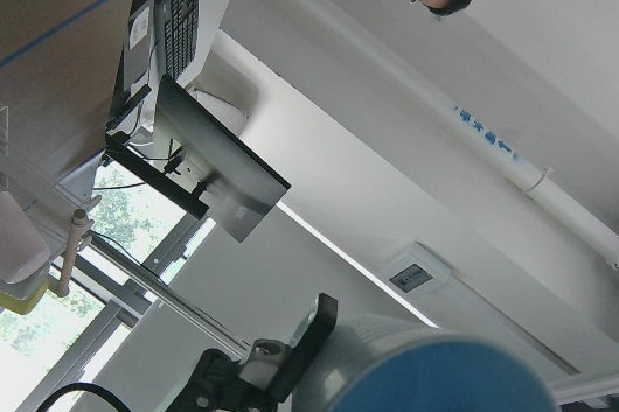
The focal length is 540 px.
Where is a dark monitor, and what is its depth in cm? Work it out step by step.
Position in the image: (211, 175)
Opposite edges: (154, 128), (258, 222)
Apparent size = √((258 − 154)² + (222 − 128)²) = 140 px
Actual size ≈ 31.2 cm
Distance from the camera = focal length × actual size / apparent size = 540 × 31.2 / 140 = 120.3 cm
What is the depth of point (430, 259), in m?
2.651
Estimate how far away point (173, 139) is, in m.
1.188
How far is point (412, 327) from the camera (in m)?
0.246
